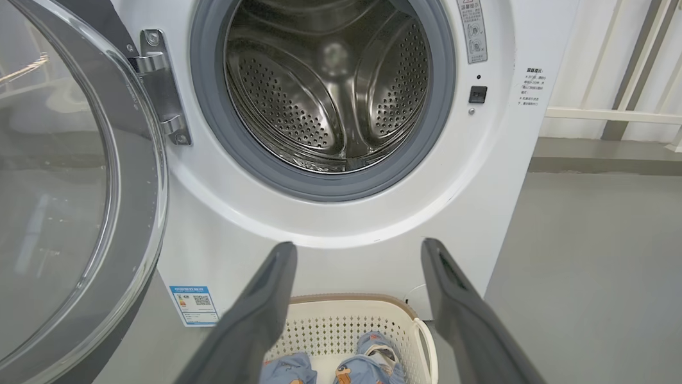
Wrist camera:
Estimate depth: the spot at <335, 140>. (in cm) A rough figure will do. It's about 47 cm away.
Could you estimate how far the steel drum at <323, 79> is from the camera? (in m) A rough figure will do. Its depth is about 0.43 m.
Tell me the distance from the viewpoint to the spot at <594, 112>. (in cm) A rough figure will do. About 121 cm from the camera.
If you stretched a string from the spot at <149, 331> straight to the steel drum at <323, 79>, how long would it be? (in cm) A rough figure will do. Close to 57 cm.
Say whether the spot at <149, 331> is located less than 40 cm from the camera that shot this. no
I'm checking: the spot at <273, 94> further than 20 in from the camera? no
